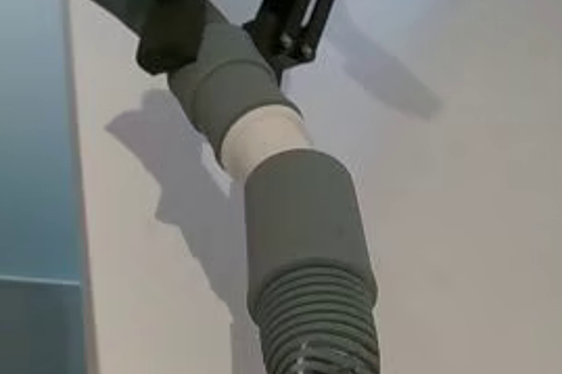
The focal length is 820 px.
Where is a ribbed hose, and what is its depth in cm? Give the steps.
Position in the image: (316, 312)
Edge pixels: (268, 369), (380, 356)
Size in pixels = sqrt((380 - 268)^2 + (369 - 356)^2) = 113 px
Real size: about 2.5 cm
Depth = focal length * real size / size in pixels = 820 * 2.5 / 113 = 18.1 cm
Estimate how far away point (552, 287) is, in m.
0.448
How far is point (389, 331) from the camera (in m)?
0.377
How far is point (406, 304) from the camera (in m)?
0.397
